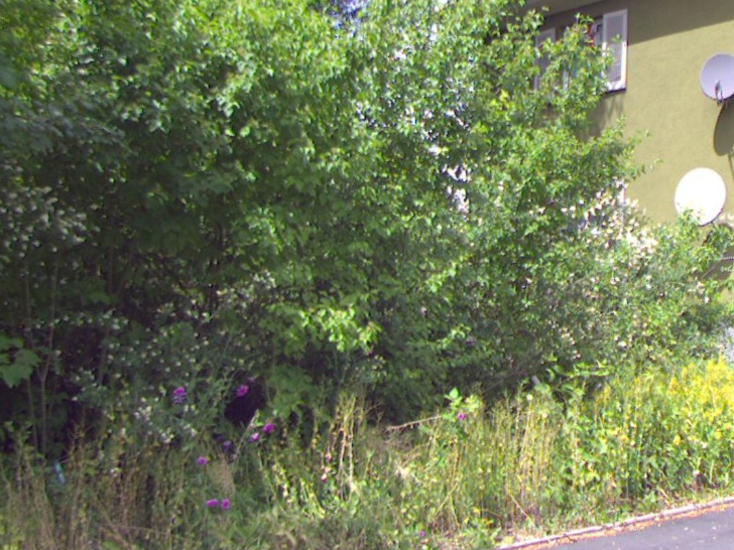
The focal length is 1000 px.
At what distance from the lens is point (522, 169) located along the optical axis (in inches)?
345

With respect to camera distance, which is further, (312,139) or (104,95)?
(312,139)

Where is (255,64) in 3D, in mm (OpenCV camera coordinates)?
(-651, -1181, 5918)

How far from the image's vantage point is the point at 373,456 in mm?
6629

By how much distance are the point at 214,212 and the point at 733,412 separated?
15.3 ft

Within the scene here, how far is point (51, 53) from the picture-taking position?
20.1 ft

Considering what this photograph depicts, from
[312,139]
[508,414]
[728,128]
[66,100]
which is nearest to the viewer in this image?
[66,100]

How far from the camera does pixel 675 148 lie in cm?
1561

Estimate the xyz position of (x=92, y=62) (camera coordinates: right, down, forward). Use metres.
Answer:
(-1.58, -1.18, 5.87)

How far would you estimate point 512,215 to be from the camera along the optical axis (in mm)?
9153

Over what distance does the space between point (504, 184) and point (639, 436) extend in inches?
89.6

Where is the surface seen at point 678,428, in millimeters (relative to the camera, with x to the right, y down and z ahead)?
(2430, 1157, 7707)

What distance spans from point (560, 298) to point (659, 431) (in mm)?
1268

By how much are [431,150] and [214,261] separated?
1800 millimetres

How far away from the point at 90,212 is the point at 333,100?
1.66 metres

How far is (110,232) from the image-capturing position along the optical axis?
7.14m

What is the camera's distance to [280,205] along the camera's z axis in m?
6.34

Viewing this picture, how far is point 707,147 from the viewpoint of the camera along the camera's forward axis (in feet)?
49.7

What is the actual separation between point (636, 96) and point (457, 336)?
949cm

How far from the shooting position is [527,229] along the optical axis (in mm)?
8797

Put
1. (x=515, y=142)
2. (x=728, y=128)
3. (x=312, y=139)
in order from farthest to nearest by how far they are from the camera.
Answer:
(x=728, y=128), (x=515, y=142), (x=312, y=139)

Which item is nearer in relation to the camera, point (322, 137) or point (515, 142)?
point (322, 137)

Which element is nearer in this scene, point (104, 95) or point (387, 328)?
point (104, 95)
